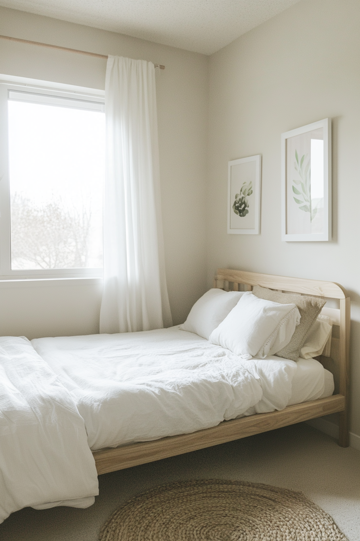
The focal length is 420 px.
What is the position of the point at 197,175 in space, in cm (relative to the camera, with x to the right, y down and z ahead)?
(15, -83, 364)

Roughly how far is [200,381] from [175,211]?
1856mm

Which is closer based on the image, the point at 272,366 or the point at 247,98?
the point at 272,366

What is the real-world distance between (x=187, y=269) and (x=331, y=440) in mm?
1736

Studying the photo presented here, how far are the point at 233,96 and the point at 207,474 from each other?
2.73 metres

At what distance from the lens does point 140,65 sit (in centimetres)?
320

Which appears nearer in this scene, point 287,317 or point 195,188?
point 287,317

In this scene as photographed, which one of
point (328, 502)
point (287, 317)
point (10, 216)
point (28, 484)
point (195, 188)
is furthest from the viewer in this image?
point (195, 188)

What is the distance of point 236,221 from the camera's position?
3326 mm

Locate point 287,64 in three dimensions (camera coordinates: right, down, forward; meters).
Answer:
(0.72, -1.38, 2.81)

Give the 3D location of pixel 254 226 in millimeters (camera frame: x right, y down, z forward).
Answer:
(562, -327, 3133)

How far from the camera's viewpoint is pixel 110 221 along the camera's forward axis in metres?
3.14

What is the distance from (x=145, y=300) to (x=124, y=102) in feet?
4.96

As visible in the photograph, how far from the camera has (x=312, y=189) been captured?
260 centimetres

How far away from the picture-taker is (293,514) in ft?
5.95

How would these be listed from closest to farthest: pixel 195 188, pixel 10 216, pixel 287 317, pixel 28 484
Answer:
pixel 28 484, pixel 287 317, pixel 10 216, pixel 195 188

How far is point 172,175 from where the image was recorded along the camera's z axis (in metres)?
3.51

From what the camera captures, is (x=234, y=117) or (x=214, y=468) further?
(x=234, y=117)

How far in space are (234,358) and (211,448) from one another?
531mm

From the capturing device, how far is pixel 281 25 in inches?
112

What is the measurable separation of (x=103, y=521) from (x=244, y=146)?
8.62 ft

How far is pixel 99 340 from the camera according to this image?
2.87 m

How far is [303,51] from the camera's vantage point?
8.77 feet
